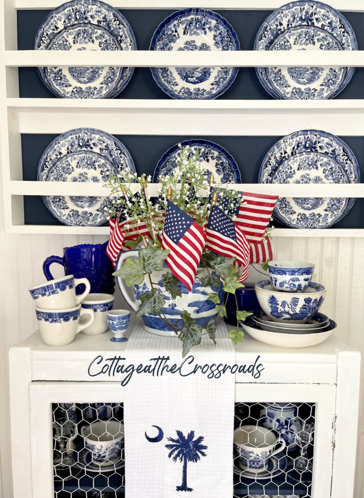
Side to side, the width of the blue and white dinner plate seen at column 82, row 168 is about twenty-six centimetres.
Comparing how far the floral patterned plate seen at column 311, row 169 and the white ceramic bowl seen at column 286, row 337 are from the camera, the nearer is the white ceramic bowl.
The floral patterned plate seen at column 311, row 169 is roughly twenty-six centimetres across.
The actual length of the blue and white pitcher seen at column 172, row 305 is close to twenty-three centimetres.
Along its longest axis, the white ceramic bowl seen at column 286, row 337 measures nineteen centimetres.
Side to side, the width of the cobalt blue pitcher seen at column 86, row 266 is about sixteen centimetres.
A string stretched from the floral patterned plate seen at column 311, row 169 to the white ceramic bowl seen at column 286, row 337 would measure fifty-two centimetres.
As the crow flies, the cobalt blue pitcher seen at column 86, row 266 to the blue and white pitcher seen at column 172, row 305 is twenty-six centimetres.
